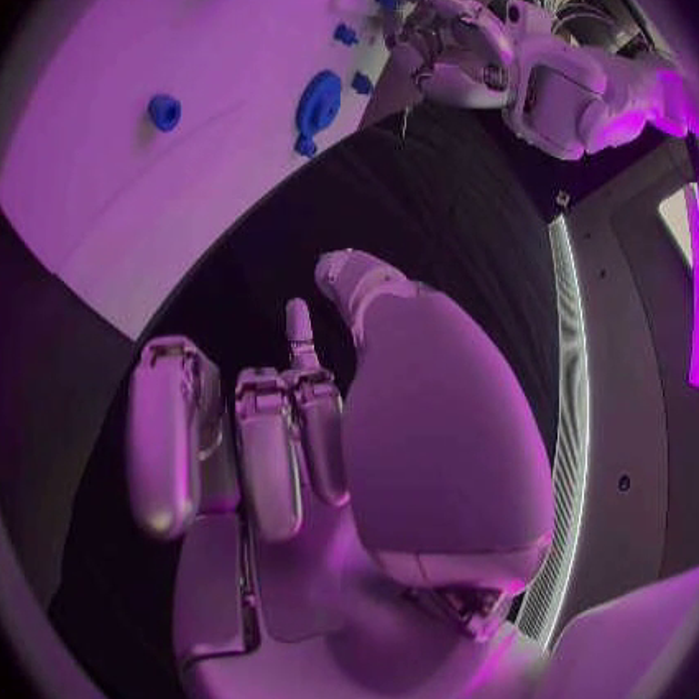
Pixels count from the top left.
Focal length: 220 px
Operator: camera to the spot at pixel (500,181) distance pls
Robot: It's roughly 128.6 centimeters from the lens.
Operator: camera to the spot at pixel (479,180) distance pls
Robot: It's roughly 114.1 centimeters from the lens.
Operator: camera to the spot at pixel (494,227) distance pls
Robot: It's roughly 109.9 centimeters from the lens.
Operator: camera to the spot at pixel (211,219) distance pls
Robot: It's roughly 16.8 centimeters from the lens.
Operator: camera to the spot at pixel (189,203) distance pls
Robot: It's roughly 13.1 centimeters from the lens.
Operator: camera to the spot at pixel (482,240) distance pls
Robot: It's roughly 101.9 centimeters from the lens.
